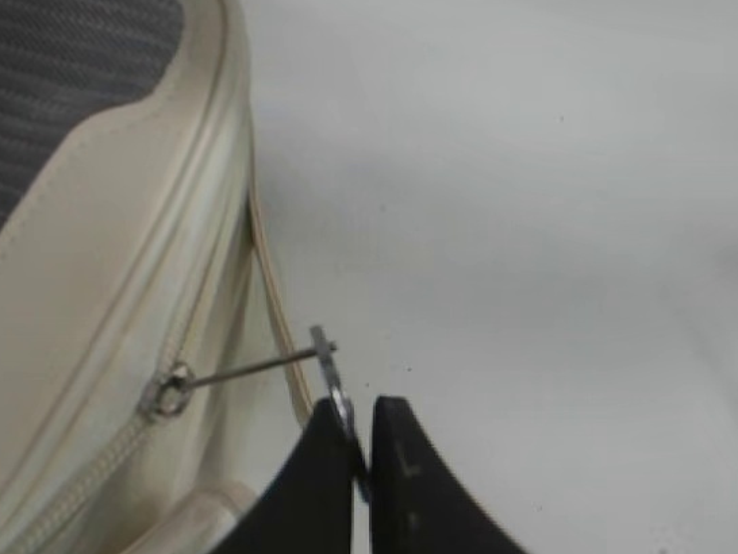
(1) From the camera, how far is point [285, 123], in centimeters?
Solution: Approximately 30.1 centimeters.
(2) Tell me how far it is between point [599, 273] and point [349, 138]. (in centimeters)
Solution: Approximately 12.1 centimeters.
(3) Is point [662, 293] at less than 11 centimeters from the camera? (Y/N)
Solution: N.
